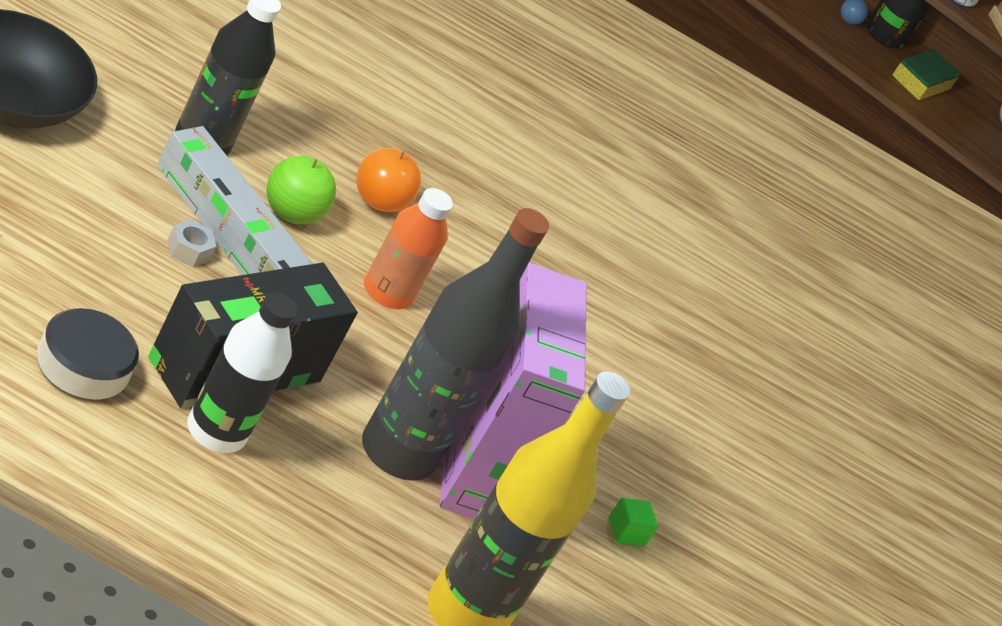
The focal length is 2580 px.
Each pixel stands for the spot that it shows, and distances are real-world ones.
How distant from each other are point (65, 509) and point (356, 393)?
0.350 meters

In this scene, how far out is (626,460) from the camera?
2.508 metres

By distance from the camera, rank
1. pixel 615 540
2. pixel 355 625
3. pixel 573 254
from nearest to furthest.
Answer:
pixel 355 625 < pixel 615 540 < pixel 573 254

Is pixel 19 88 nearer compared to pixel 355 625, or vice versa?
pixel 355 625

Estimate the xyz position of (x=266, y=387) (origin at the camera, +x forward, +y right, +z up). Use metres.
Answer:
(2.241, -0.203, -0.065)

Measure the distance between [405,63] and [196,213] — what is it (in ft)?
1.356

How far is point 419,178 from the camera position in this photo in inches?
102.42

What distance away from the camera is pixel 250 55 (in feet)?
8.150

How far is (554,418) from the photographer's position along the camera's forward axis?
2.274 meters

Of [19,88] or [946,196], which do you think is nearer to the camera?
[19,88]

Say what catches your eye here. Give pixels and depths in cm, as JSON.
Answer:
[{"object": "box", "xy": [521, 389], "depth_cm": 225.2}, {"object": "bottle", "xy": [527, 516], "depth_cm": 214.6}]

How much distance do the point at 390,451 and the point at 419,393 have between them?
7.7 cm

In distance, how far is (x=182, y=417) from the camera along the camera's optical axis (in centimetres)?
229.9

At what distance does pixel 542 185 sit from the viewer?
2765 millimetres

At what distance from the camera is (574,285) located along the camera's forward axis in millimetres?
2349

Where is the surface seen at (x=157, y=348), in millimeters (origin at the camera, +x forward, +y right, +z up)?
(2319, -308, -32)

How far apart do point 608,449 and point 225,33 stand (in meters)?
0.547

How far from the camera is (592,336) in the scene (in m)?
2.621
